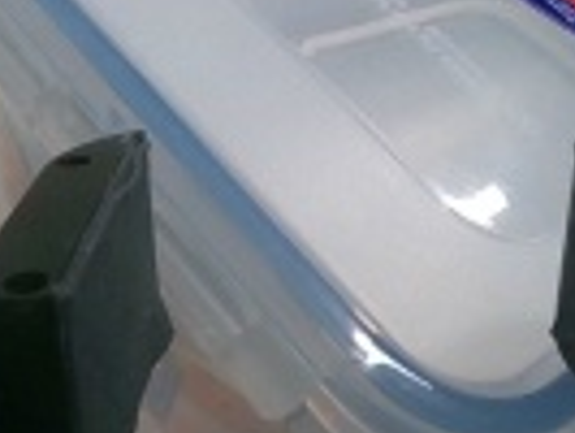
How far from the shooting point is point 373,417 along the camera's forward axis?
4.14 inches

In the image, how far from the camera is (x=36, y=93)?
0.13 meters

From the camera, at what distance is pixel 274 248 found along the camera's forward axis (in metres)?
0.11

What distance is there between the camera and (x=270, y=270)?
0.366ft

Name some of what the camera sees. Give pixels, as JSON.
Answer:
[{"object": "container", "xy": [399, 41]}]

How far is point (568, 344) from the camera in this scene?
0.335ft

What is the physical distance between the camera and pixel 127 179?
0.308 ft

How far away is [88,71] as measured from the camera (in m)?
0.12

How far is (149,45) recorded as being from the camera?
13.1 centimetres
